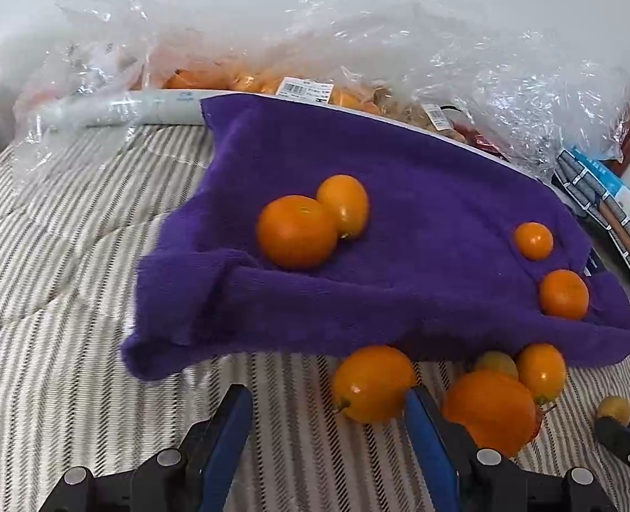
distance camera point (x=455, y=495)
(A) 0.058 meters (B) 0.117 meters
(A)
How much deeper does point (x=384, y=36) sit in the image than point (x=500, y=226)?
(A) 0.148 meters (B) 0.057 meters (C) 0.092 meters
(C)
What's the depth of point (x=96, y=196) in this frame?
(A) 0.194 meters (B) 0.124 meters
(A)
